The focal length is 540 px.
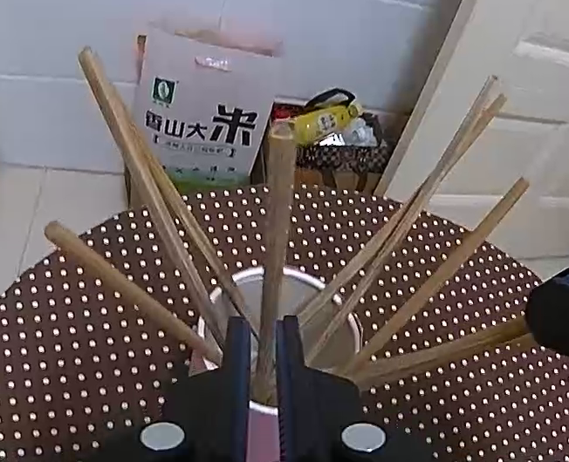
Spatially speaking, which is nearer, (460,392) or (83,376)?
(83,376)

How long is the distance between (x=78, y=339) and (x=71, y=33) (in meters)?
0.857

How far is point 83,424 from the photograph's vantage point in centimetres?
29.8

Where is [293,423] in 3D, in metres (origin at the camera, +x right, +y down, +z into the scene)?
(0.002, 0.032, 0.085)

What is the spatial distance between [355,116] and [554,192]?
1.783 ft

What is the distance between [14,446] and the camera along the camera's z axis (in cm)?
27.6

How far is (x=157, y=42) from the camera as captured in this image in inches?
34.44

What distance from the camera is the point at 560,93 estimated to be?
95.0 cm

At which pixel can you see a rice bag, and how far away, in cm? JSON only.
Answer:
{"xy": [202, 114], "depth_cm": 98.2}

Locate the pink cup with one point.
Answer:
[263,428]

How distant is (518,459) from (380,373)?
0.656 feet

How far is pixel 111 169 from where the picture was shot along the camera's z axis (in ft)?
4.278

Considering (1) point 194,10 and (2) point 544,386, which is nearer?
(2) point 544,386

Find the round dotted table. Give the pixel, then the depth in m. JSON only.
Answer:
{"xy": [50, 376], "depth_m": 0.311}

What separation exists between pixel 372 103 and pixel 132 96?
0.543 m

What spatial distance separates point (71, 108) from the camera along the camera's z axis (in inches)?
44.90

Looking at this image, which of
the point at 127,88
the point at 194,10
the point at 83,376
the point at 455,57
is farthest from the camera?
the point at 127,88

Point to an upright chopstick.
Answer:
(278,219)

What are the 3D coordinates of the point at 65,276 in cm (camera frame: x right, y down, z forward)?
(-15.5, 3.4, 35.9)

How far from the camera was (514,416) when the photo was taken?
0.365 metres

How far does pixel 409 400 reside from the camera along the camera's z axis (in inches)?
14.09
